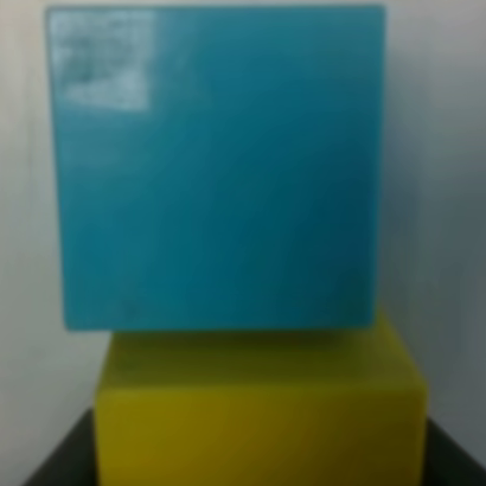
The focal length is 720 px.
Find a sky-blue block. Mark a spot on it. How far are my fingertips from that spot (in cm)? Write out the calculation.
Where the fingertips would meet: at (233, 438), depth ~ 12.0 cm
Sky-blue block: at (217, 129), depth ~ 9.0 cm
Ahead = object depth - fingertip depth = 9.0 - 12.0 = -3.0 cm
Right of the fingertips ~ -0.3 cm
Down from the fingertips ~ -4.6 cm
Total distance = sqrt(ahead**2 + right**2 + down**2) = sqrt((-3.0)**2 + (-0.3)**2 + (-4.6)**2) = 5.5 cm
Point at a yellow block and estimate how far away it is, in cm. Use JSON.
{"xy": [277, 435], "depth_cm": 9.1}
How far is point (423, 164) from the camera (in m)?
0.14
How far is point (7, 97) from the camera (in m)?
0.13
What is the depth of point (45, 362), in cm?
14.0
